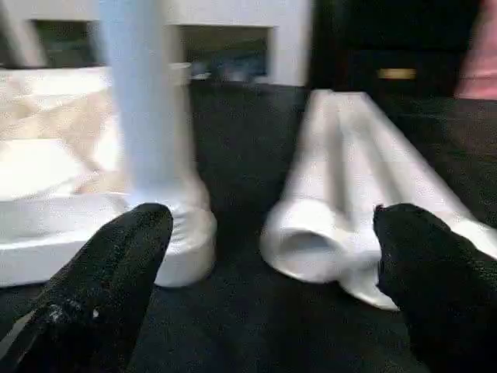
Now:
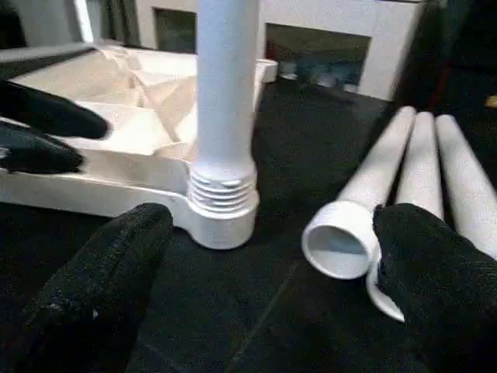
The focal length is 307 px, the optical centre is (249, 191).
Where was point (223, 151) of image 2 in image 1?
[163, 176]
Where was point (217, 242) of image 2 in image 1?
[180, 279]
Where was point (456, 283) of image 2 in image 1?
on the gripper
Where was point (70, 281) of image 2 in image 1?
on the gripper
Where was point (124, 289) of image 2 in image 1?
on the gripper
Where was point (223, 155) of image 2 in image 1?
[163, 180]
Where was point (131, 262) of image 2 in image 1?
on the gripper
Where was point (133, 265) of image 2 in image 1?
on the gripper
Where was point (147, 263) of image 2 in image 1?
on the gripper
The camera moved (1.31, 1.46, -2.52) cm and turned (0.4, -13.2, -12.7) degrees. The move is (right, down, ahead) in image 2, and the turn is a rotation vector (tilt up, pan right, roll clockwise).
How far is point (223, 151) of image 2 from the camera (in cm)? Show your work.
In image 1: (163, 176)
Lens distortion: small
Without the rotation = (163, 176) rotated by (-0.4, 13.2, 12.7) degrees = (240, 168)
Disparity in x = 240 − 223 = 17 px
Pixels from centre = 240 − 249 = -9 px
Depth = (focal length × move right − pixels from centre × move ahead) ÷ disparity = (307 × 1.31 − (-9) × (-2.52)) ÷ 17 = (402.17 − 22.68) ÷ 17 = 379.49 ÷ 17 = 22.3 cm
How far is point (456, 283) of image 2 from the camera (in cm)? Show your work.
In image 1: it moves with the camera, so can't triangulate
Depth by eye ≈ 6.3 cm
